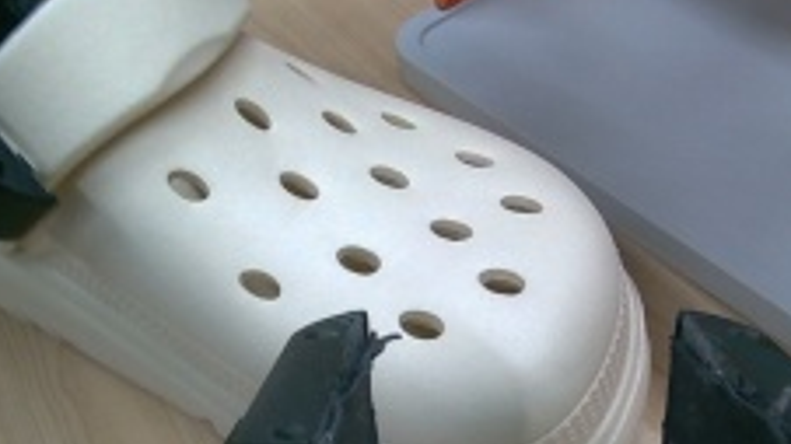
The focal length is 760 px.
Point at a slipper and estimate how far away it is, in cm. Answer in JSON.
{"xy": [285, 201], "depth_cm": 16.7}
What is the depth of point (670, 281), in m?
0.235
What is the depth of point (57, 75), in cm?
16.0
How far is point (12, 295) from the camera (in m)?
0.225
